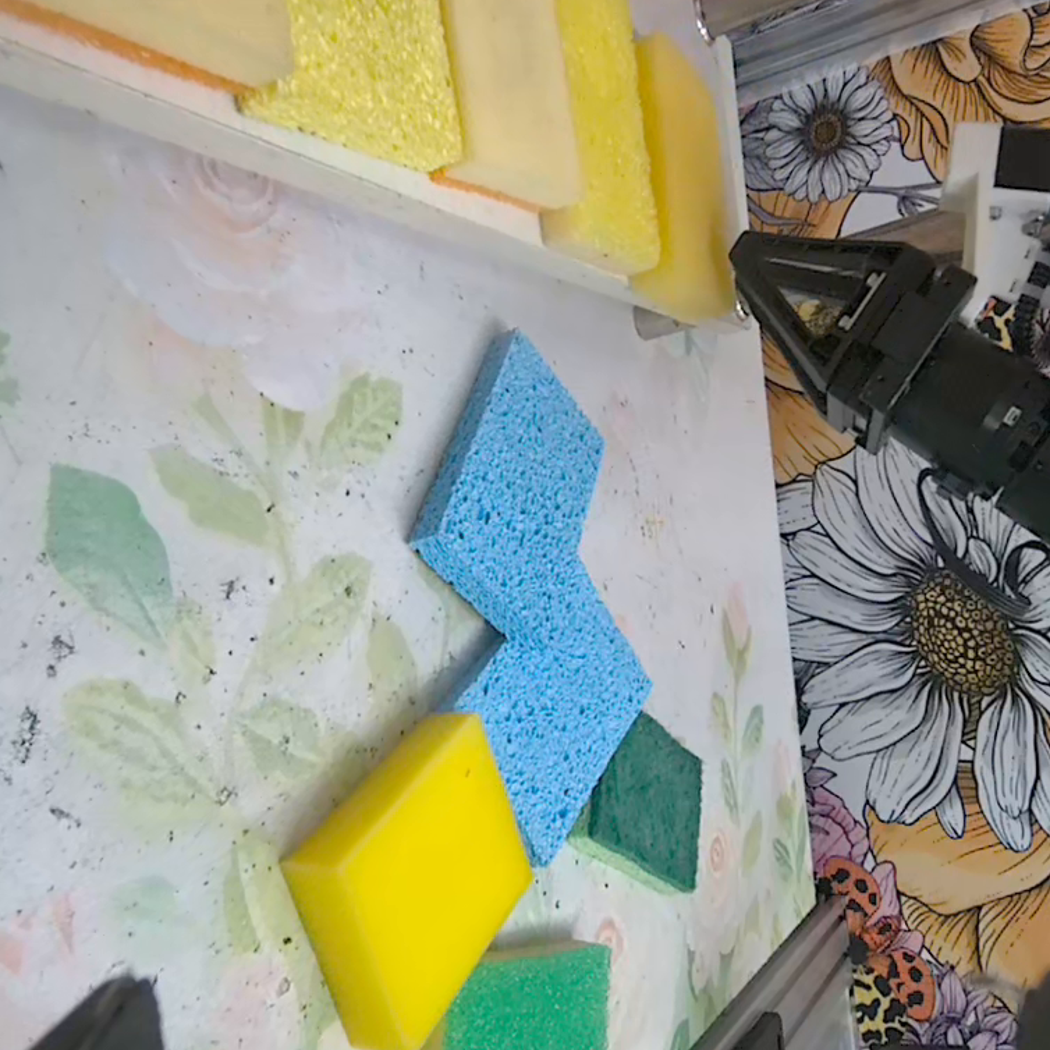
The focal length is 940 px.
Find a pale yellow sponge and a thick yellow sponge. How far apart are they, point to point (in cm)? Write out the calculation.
Pale yellow sponge: at (365, 92), depth ≈ 25.1 cm
Thick yellow sponge: at (411, 875), depth ≈ 30.9 cm
Offset in the image plane ≈ 21.8 cm
Depth offset = 30.9 - 25.1 = 5.8 cm
Distance = √(offset in the image plane² + depth offset²) = √(21.8² + 5.8²) = 22.6 cm
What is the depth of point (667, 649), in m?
0.570
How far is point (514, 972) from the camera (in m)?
0.364
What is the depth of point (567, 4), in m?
0.359
